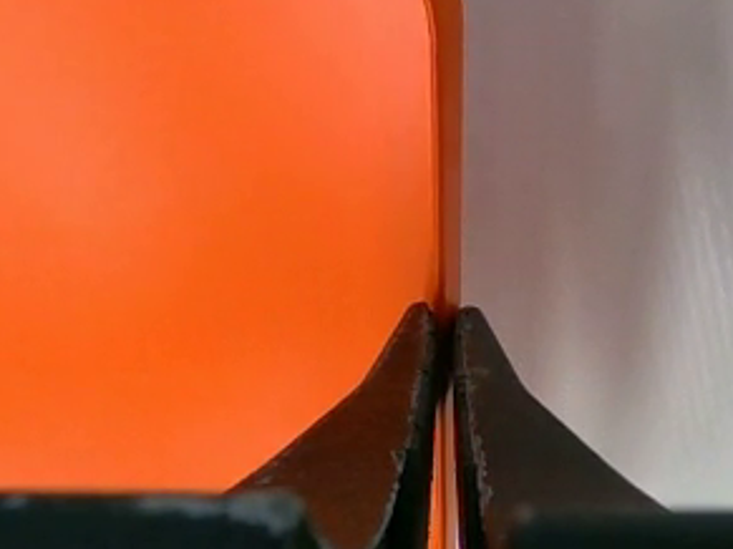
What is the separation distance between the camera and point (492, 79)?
206mm

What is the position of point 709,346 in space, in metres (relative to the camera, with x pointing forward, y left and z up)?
(0.193, -0.068, -0.014)

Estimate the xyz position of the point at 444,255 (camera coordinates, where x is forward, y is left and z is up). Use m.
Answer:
(0.135, -0.011, 0.003)

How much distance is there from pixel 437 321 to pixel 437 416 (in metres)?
0.038

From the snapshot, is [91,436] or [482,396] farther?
[91,436]

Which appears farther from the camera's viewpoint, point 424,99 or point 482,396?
point 424,99

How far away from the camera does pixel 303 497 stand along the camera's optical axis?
0.262ft

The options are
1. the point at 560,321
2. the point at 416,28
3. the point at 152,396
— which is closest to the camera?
the point at 416,28

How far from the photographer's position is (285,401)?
177 millimetres

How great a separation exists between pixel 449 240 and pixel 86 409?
0.093 meters

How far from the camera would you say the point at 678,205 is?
18.5 cm

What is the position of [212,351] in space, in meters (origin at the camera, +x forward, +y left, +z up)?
(0.177, 0.026, -0.013)

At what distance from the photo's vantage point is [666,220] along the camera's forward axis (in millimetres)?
189

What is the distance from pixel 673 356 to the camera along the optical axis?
0.200m

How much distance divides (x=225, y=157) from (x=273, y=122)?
0.011 m

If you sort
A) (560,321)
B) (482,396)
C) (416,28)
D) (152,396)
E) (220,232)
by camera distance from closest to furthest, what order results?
(482,396) < (416,28) < (220,232) < (152,396) < (560,321)

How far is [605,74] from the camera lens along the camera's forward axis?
0.608 feet

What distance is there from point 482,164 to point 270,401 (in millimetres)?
74

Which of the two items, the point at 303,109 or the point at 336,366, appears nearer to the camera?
the point at 303,109

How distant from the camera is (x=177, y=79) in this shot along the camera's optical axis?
0.490 ft

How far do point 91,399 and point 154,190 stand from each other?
0.169 feet

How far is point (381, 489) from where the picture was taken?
0.266ft

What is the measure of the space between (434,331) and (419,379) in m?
0.020
